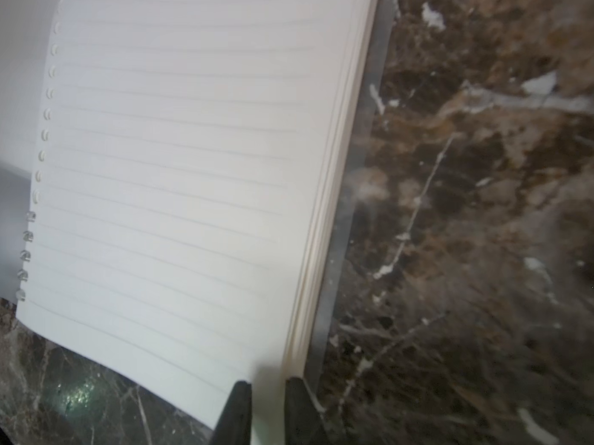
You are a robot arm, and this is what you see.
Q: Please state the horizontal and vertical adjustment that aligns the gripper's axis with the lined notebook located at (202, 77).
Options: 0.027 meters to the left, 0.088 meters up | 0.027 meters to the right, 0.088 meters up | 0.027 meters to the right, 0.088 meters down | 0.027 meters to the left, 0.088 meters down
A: 0.027 meters to the left, 0.088 meters up
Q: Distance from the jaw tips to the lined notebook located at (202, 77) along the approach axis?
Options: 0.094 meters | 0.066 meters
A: 0.066 meters
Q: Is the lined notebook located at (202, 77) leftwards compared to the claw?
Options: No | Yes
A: Yes
